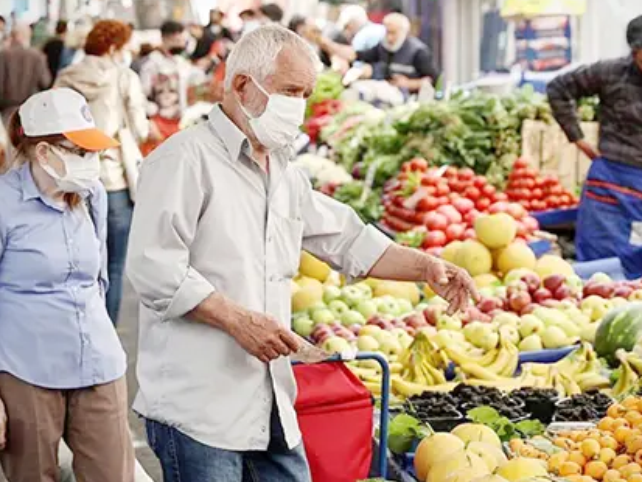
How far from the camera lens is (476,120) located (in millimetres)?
11652

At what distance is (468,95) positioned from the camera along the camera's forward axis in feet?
41.4

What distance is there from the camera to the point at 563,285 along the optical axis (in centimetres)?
788

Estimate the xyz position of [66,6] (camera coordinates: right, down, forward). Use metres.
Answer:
(-2.92, -2.68, 17.47)

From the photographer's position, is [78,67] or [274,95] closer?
[274,95]

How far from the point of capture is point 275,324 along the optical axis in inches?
149

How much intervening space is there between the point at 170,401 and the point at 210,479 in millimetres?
226

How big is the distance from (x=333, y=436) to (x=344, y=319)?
3.07 meters

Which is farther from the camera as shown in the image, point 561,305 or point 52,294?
point 561,305

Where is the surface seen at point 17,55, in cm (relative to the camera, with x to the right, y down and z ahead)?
(-317, -194, 1593)

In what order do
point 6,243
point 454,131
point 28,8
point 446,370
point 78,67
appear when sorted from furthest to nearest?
point 28,8 > point 454,131 > point 78,67 > point 446,370 > point 6,243

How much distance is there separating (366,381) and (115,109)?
364 centimetres

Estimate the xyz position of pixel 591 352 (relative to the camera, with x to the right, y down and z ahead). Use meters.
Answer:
(1.16, 0.48, 6.50)

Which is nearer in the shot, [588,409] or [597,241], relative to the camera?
[588,409]

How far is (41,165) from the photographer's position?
5.02 metres

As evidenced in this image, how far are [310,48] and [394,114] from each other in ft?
28.5

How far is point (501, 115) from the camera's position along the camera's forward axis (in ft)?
38.0

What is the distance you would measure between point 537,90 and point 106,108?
5.43m

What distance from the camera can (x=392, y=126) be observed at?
485 inches

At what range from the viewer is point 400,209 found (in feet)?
35.4

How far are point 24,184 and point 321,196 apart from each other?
1.14 meters

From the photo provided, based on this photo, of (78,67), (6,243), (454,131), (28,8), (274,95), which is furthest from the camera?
(28,8)

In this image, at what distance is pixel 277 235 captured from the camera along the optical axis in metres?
4.07
